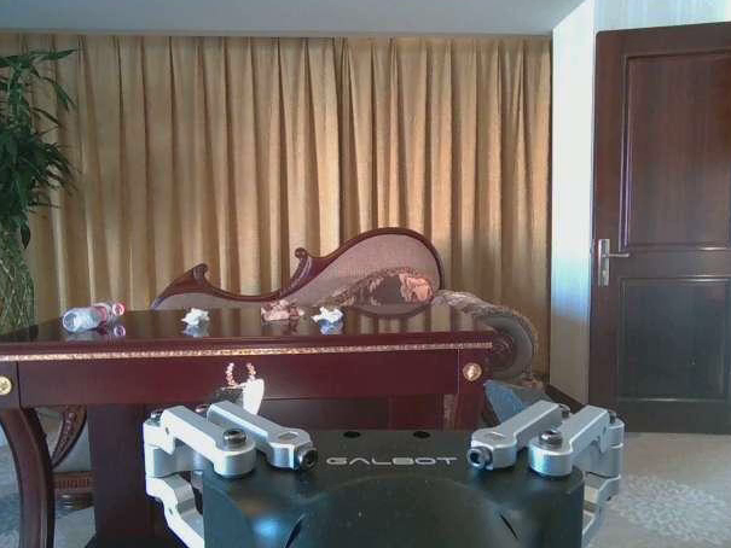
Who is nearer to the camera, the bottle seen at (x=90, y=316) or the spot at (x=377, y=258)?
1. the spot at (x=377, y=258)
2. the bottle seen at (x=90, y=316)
2.

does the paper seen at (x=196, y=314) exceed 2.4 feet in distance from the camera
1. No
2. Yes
2.

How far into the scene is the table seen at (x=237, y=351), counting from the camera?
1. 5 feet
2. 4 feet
2.

